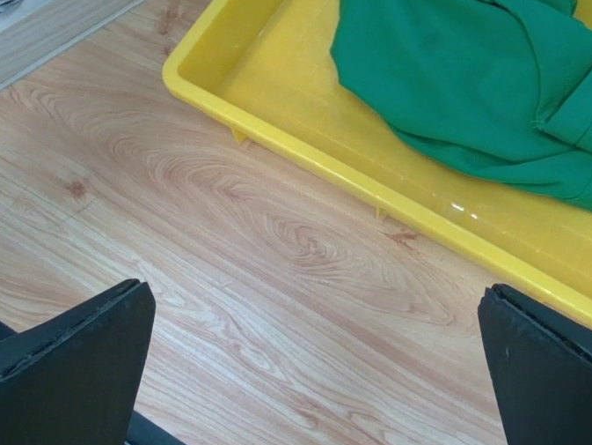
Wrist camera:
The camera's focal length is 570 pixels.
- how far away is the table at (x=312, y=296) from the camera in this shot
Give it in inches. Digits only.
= 16.4
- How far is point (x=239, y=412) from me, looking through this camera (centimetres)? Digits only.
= 39.6
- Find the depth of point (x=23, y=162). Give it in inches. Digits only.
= 18.9
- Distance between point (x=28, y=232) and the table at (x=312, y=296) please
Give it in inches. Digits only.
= 9.2
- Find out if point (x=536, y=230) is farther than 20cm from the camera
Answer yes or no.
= Yes
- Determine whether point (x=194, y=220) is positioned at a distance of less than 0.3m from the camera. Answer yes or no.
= No
